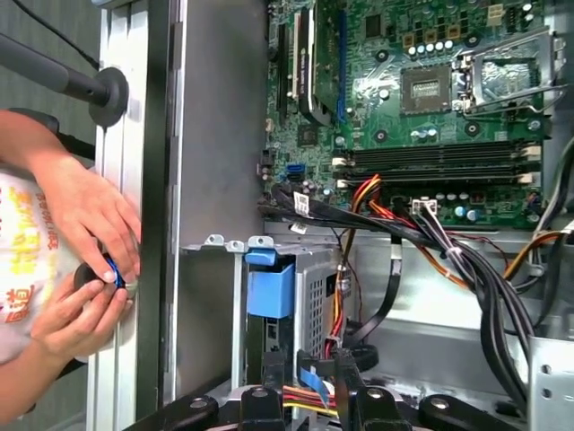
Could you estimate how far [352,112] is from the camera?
329mm

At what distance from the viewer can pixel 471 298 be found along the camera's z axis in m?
0.305

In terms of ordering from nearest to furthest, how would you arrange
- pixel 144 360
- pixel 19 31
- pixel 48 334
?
pixel 144 360 → pixel 48 334 → pixel 19 31

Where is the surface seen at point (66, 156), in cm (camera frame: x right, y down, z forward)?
(-31.1, -8.9, 50.2)

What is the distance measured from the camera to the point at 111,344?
1.603 ft

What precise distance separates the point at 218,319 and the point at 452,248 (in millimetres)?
194

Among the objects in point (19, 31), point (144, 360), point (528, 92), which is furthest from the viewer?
point (19, 31)

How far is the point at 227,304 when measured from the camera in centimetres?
31.9

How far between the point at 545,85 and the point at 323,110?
164 millimetres

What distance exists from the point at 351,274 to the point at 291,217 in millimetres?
82

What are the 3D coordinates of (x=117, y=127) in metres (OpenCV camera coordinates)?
(-0.235, -0.128, 0.496)

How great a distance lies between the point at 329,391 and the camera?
0.512 feet

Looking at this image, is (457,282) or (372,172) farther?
(372,172)

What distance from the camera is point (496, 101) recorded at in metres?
0.273

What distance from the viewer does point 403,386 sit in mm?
321

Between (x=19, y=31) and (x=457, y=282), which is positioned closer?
(x=457, y=282)

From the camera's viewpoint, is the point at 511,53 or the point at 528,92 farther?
the point at 511,53

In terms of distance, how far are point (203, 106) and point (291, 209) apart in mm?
107

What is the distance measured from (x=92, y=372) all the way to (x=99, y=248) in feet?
0.654

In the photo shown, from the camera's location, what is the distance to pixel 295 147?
36.0 cm

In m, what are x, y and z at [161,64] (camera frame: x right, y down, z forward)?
(-0.080, -0.100, 0.229)

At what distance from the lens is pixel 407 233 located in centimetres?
25.8

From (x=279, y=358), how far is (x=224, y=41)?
0.266m
